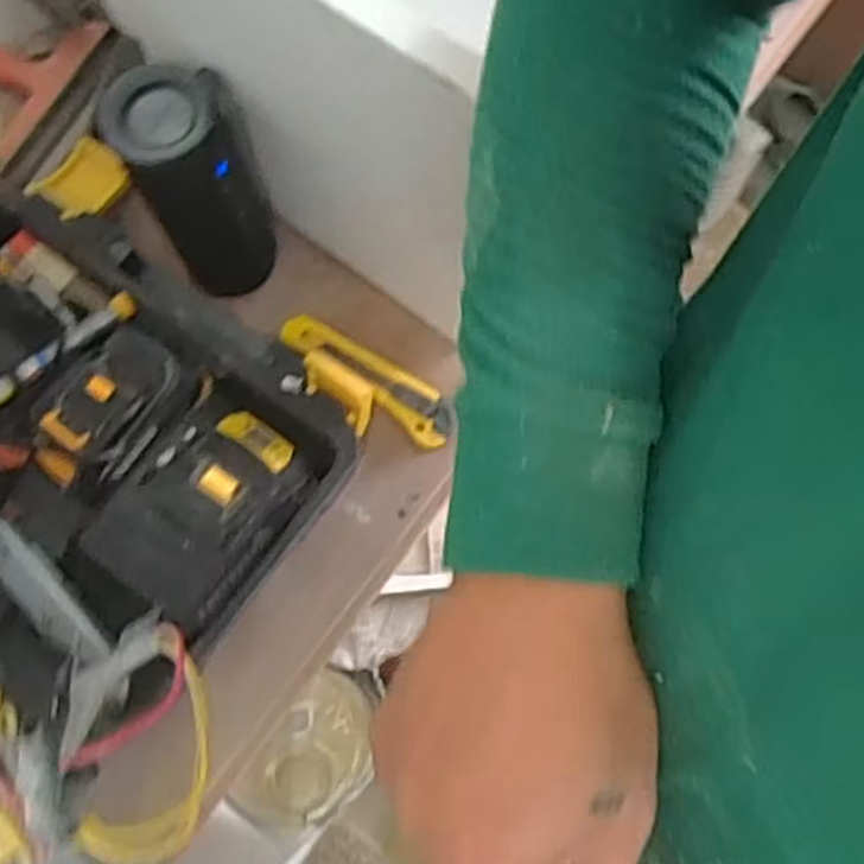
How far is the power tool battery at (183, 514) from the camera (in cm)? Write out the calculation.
Edge pixels: (299, 457), (171, 620)
Actual size parallel to the image plane ≈ 13.3 cm
Apparent size = √((299 - 171)² + (620 - 457)²) = 207 px
Focal length ≈ 900 px
Distance = focal length × actual size / apparent size = 900 × 13.3 / 207 = 57.8 cm
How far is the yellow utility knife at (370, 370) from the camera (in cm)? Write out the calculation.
Edge pixels: (279, 338), (448, 435)
Actual size parallel to the image plane ≈ 14.2 cm
Apparent size = √((448 - 279)² + (435 - 338)²) = 195 px
Distance = focal length × actual size / apparent size = 900 × 14.2 / 195 = 65.5 cm
